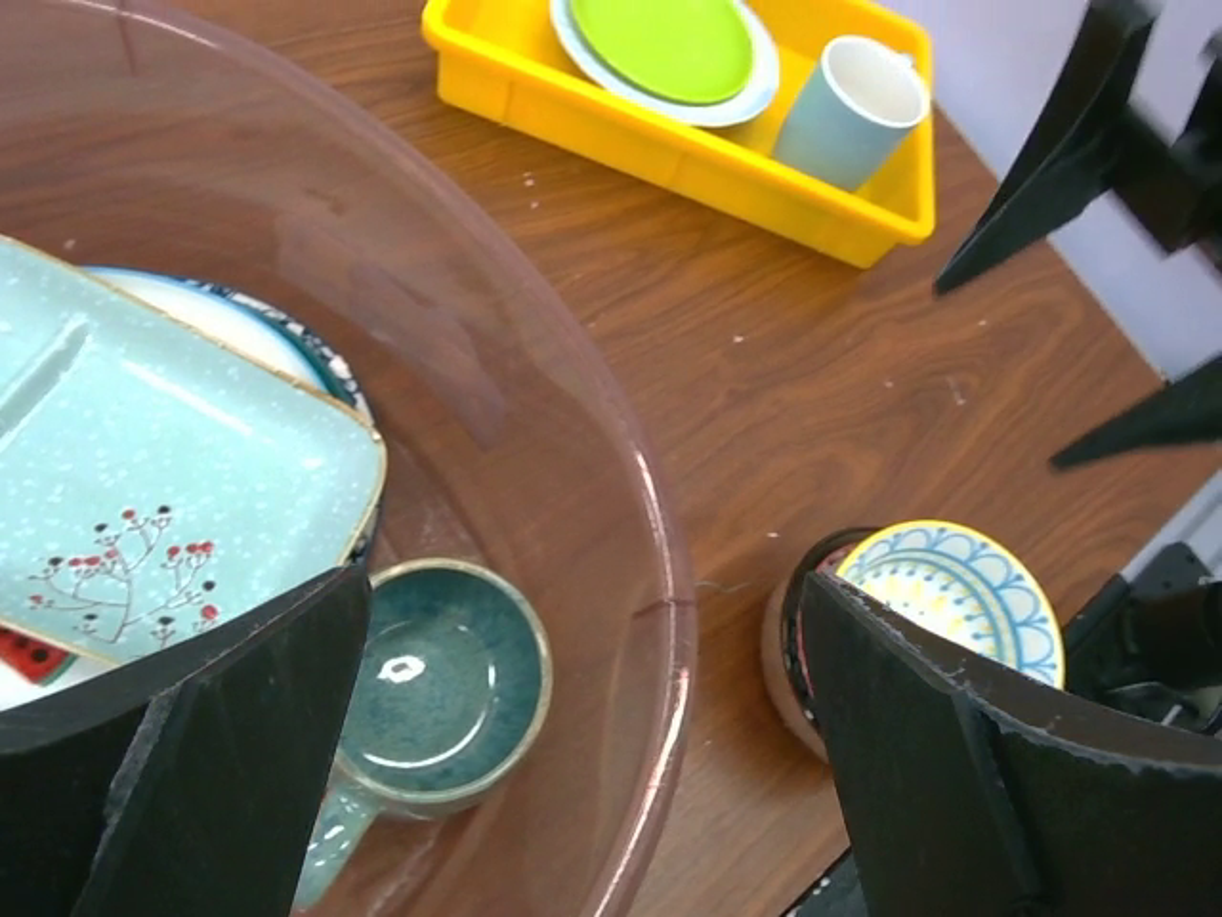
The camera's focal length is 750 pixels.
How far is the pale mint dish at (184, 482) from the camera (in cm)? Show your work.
Real size ≈ 13.4 cm
Opposite edges: (56, 642), (205, 337)
Size in pixels = sqrt((205 - 56)^2 + (642 - 337)^2) = 339 px
Distance from the camera = focal length * real size / size in pixels = 750 * 13.4 / 339 = 29.6 cm
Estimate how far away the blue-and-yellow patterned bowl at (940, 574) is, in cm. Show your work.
Real size ≈ 10.1 cm
Opposite edges: (869, 539), (1059, 634)
Size in pixels = sqrt((1059 - 869)^2 + (634 - 539)^2) = 212 px
Distance from the camera = focal length * real size / size in pixels = 750 * 10.1 / 212 = 35.7 cm
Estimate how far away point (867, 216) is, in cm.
51.7
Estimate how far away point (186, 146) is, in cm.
31.3
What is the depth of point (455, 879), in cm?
33.7
